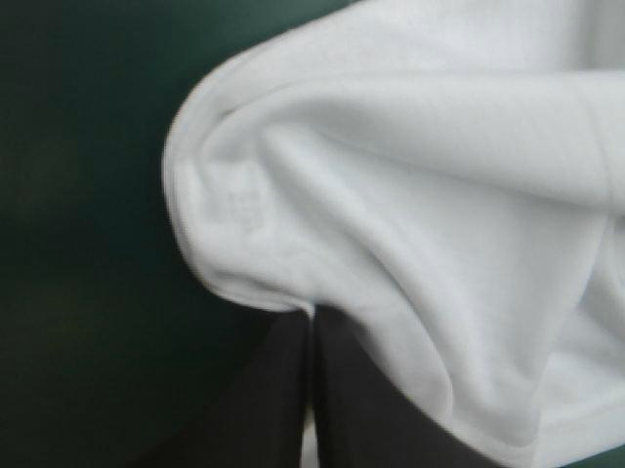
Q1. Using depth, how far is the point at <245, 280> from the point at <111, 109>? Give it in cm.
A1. about 4.5 cm

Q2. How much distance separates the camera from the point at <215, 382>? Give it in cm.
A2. about 12.3 cm

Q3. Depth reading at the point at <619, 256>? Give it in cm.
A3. about 12.4 cm

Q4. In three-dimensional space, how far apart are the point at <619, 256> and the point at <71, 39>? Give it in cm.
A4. about 13.5 cm

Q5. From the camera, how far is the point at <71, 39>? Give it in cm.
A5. about 9.2 cm

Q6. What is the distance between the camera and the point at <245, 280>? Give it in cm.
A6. about 10.6 cm

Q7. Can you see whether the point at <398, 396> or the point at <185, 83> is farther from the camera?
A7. the point at <185, 83>

